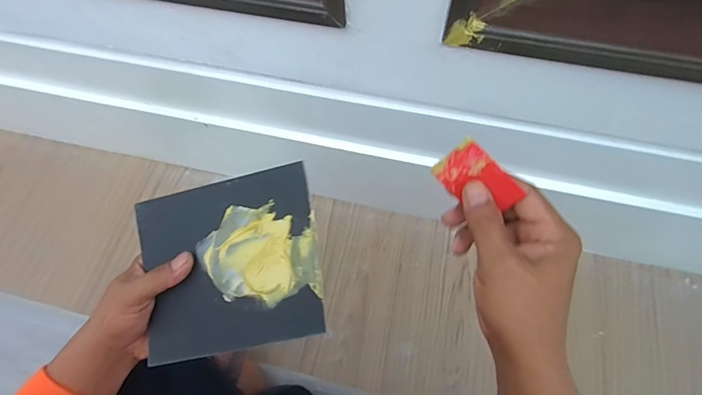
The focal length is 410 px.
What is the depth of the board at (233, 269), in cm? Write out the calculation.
Edge pixels: (143, 268), (316, 235)
Actual size ≈ 15.9 cm
Apparent size = √((316 − 143)² + (268 − 235)²) = 176 px
Distance from the camera = focal length × actual size / apparent size = 410 × 15.9 / 176 = 37.0 cm
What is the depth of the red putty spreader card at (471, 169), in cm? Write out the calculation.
Edge pixels: (448, 152), (507, 210)
Actual size ≈ 6.1 cm
Apparent size = √((507 − 448)² + (210 − 152)²) = 83 px
Distance from the camera = focal length × actual size / apparent size = 410 × 6.1 / 83 = 30.1 cm
